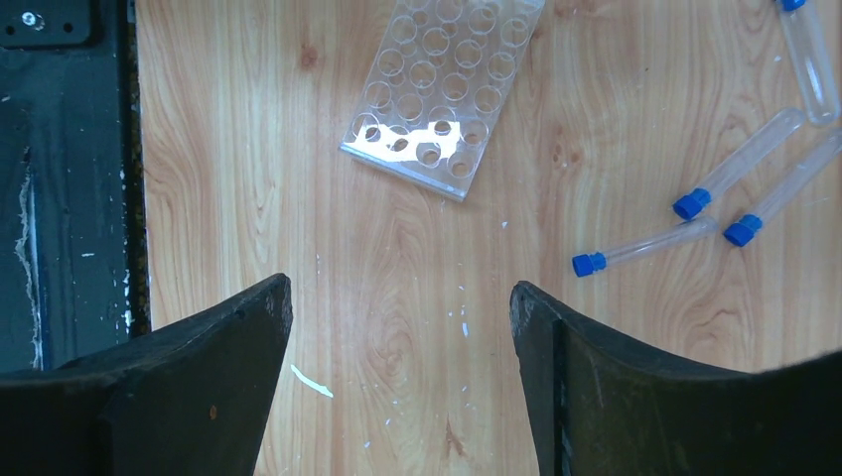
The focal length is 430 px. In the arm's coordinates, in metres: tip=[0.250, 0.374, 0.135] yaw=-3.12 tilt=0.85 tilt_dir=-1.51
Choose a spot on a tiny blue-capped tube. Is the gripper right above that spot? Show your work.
Tiny blue-capped tube: pixel (770, 136)
Where the gripper would land: (417, 259)
Error right in the picture: about 0.206 m
Error up in the picture: about 0.073 m
Picture right, in the arm's axes = (cos(yaw), sin(yaw)) = (cos(-3.12), sin(-3.12)) = (-1.000, -0.022)
Picture up, in the arm's axes = (-sin(yaw), cos(yaw)) = (0.022, -1.000)
Move = error right * picture right + error up * picture up = 0.206 * (-1.000, -0.022) + 0.073 * (0.022, -1.000) = (-0.204, -0.078) m
New position = tip + move = (0.250, 0.374) + (-0.204, -0.078) = (0.046, 0.296) m
Length of the move = sqrt((-0.204)^2 + (-0.078)^2) = 0.218 m
Lined up (within 0.02 m)? 0.218 >= 0.02, so no
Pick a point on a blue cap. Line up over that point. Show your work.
Blue cap: pixel (741, 232)
Where the gripper would land: (417, 259)
Error right in the picture: about 0.187 m
Error up in the picture: about 0.017 m
Picture right, in the arm's axes = (cos(yaw), sin(yaw)) = (cos(-3.12), sin(-3.12)) = (-1.000, -0.022)
Picture up, in the arm's axes = (-sin(yaw), cos(yaw)) = (0.022, -1.000)
Move = error right * picture right + error up * picture up = 0.187 * (-1.000, -0.022) + 0.017 * (0.022, -1.000) = (-0.187, -0.021) m
New position = tip + move = (0.250, 0.374) + (-0.187, -0.021) = (0.063, 0.353) m
Length of the move = sqrt((-0.187)^2 + (-0.021)^2) = 0.188 m
Lined up to begin with (within 0.02 m)? 0.188 >= 0.02, so no
